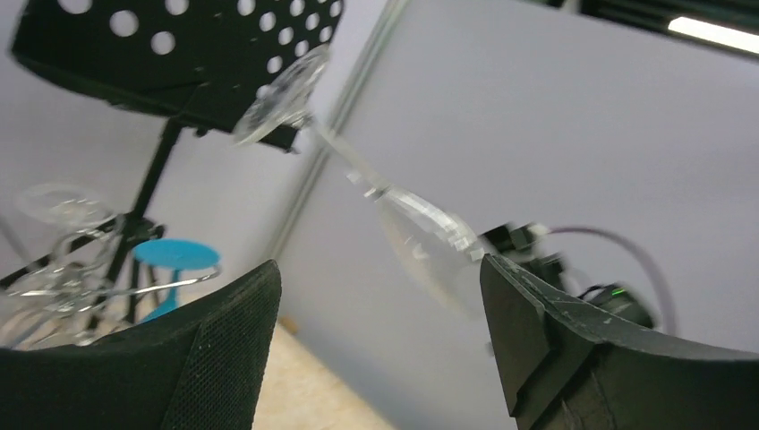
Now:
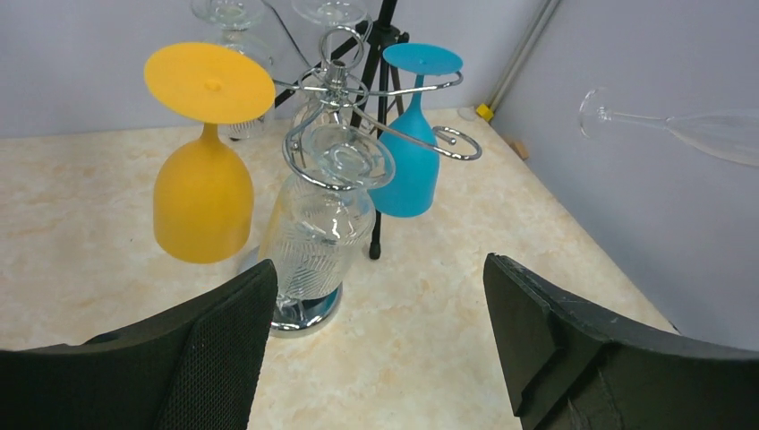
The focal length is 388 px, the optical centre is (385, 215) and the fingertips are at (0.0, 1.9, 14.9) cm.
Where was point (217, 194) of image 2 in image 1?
out of view
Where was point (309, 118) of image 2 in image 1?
[31, 327]
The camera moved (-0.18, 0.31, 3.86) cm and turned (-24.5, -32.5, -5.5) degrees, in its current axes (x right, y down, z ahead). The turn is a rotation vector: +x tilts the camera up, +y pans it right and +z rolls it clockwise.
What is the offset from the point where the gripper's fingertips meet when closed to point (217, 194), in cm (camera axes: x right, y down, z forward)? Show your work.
Same point in image 1: out of view, so can't triangulate
Depth ≈ 29.0 cm
Right of the camera = (x - centre x) × depth / focal length = (217 - 385) × 29.0 / 388 = -12.6 cm
Down from the camera = (y - centre y) × depth / focal length = (194 - 215) × 29.0 / 388 = -1.6 cm
From the fingertips = (right, down, depth) - fingertips = (-12.6, -1.6, 29.0) - (0.0, 1.9, 14.9) = (-12.6, -3.5, 14.1) cm
Would closing now pinch that exact spot? no
